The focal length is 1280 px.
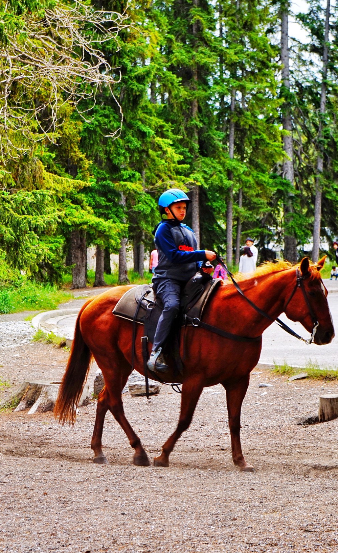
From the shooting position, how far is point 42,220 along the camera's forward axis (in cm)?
2674

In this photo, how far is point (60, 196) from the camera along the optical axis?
4756 cm

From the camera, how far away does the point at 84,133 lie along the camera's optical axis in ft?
177

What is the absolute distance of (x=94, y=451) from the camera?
43.4ft

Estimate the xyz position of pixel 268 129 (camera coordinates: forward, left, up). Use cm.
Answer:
(7529, -582, 863)

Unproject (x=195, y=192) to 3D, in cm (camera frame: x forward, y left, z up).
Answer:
(6989, -142, 459)

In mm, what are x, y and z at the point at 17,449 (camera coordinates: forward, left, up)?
(13865, 1637, -1866)

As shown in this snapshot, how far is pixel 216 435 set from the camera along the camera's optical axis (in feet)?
50.7

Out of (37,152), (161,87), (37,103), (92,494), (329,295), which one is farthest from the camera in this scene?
(161,87)

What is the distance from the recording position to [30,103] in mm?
36503

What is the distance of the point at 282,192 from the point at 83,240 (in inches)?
904

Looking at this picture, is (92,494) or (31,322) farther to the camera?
(31,322)

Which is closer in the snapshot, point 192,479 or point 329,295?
point 192,479

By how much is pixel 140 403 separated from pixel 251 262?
17514 millimetres

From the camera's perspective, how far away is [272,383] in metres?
20.1

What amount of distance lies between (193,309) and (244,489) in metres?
2.89

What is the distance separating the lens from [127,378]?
13959 mm

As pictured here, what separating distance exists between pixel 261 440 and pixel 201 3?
58.5 m

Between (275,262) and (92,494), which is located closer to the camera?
(92,494)

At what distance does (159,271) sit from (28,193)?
10.1 metres

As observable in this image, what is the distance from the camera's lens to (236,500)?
29.6 feet

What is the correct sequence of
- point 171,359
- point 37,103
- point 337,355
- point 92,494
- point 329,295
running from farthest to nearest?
point 329,295 → point 37,103 → point 337,355 → point 171,359 → point 92,494

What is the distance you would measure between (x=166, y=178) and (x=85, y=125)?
8.93 metres
